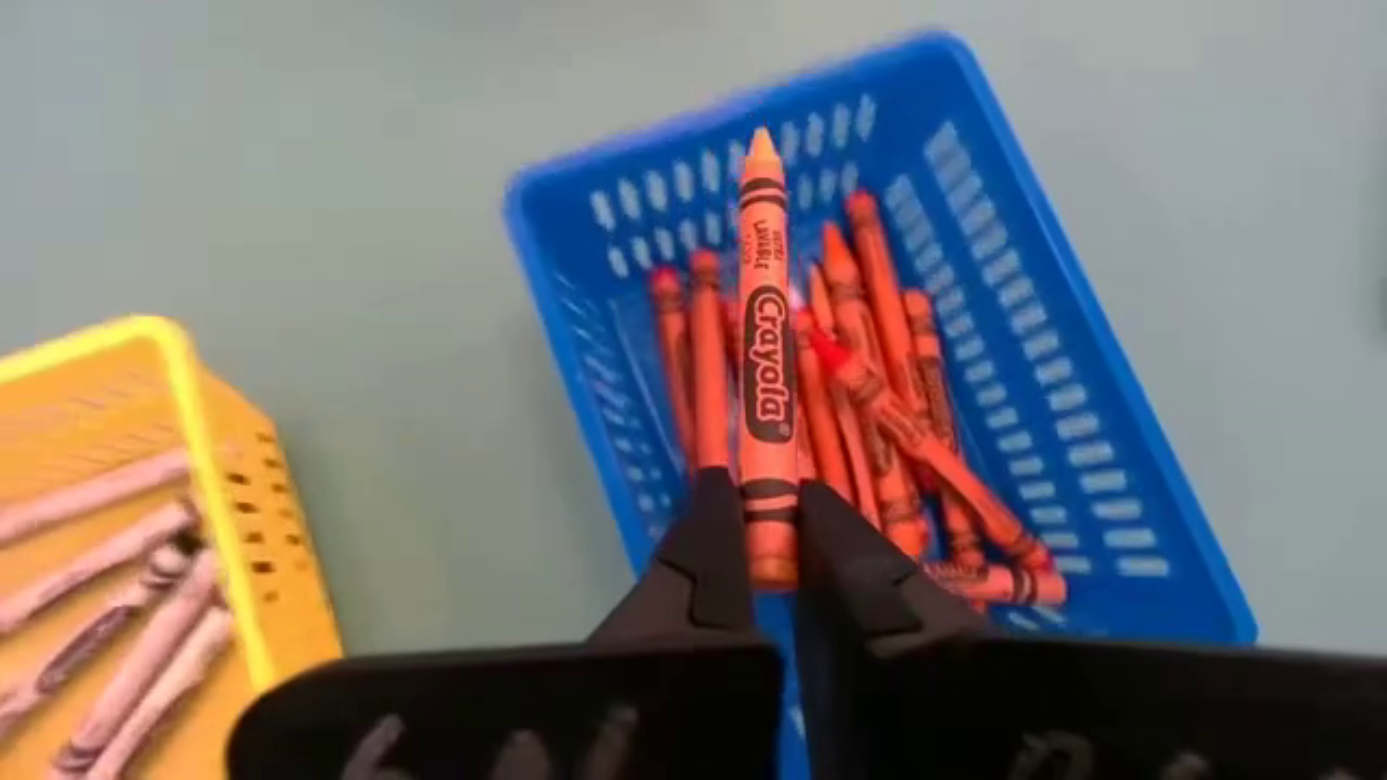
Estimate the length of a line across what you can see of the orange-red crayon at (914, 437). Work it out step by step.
Real size ≈ 8.2 cm
Opposite edges: (811, 334), (1044, 567)
Size in the image = √((1044 − 811)² + (567 − 334)²) = 330 px
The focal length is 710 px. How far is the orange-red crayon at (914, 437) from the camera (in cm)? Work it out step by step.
Distance from the camera = focal length × real size ÷ size in the image = 710 × 8.2 ÷ 330 = 17.6 cm
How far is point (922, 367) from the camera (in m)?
0.187
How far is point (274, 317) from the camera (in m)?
0.205
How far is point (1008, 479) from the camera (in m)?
0.183
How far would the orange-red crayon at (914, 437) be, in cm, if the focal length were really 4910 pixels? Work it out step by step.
Distance from the camera = focal length × real size ÷ size in the image = 4910 × 8.2 ÷ 330 = 122.0 cm
